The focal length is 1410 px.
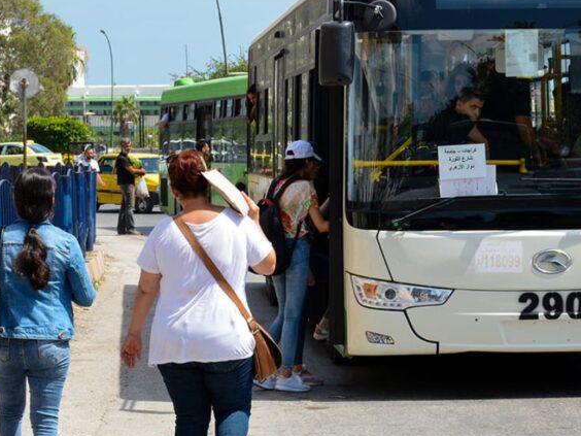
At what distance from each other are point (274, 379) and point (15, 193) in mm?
4099

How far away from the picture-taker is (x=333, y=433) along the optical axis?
8.23 m

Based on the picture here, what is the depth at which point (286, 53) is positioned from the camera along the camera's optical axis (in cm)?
1336

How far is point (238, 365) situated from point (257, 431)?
2.45 meters

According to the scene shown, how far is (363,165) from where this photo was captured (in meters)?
9.15

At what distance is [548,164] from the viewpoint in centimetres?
911

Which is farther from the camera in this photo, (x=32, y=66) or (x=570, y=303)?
(x=32, y=66)

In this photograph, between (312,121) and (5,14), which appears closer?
(312,121)

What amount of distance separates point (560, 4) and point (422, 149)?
4.42ft

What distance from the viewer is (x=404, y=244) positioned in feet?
29.6

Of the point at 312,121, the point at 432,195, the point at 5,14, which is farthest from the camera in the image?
the point at 5,14

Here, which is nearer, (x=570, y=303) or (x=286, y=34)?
(x=570, y=303)

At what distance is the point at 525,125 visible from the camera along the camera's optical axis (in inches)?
358

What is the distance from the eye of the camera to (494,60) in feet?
30.1

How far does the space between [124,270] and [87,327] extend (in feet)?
18.5

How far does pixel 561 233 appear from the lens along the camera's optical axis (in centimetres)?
908

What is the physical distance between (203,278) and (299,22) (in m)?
6.78

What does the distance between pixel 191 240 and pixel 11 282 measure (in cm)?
79

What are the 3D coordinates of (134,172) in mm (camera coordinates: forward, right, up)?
(25986, -2876, 835)

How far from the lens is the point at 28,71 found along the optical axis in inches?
820

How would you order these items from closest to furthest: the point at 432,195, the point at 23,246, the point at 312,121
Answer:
the point at 23,246
the point at 432,195
the point at 312,121

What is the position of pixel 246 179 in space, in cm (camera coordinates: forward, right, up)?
(1886, -59, 51)

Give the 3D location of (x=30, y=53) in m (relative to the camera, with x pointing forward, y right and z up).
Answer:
(78.09, -14.41, 9.13)
